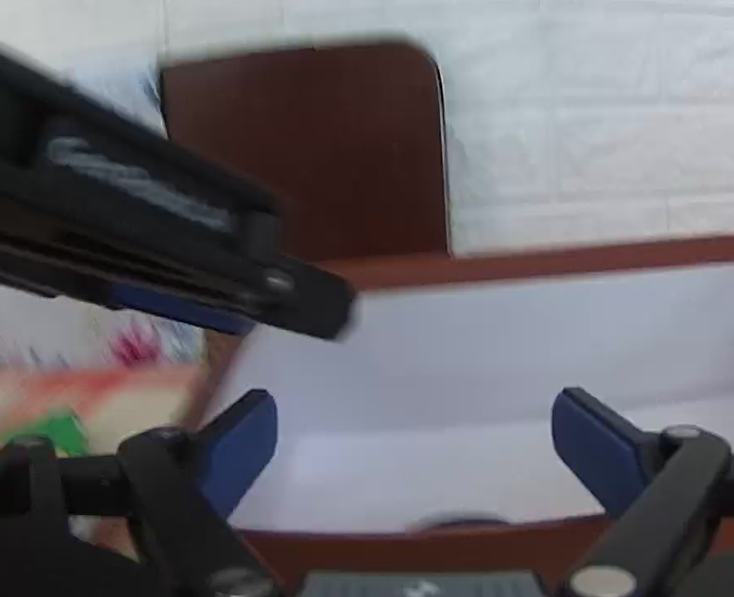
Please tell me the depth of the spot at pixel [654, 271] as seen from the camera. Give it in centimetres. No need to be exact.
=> 31
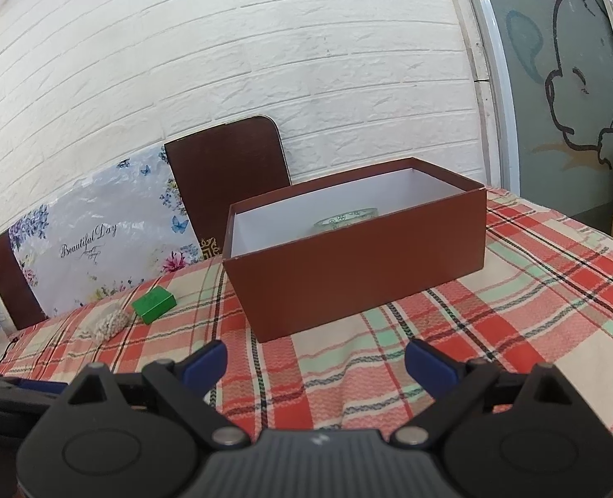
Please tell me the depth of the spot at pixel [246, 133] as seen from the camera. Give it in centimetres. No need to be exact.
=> 52
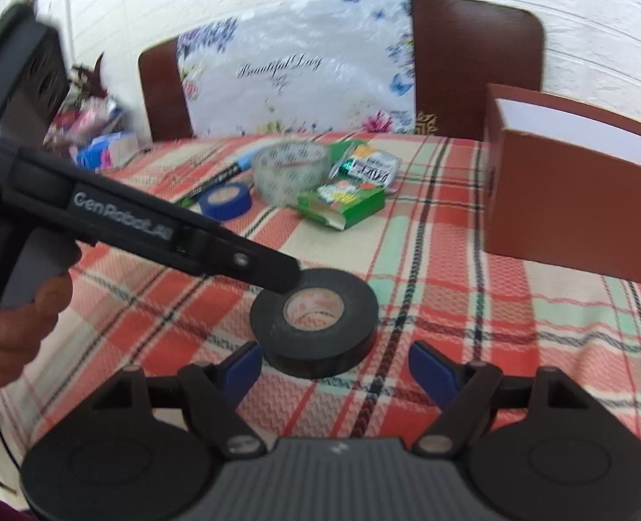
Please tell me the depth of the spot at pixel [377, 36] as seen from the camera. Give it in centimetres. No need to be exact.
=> 40
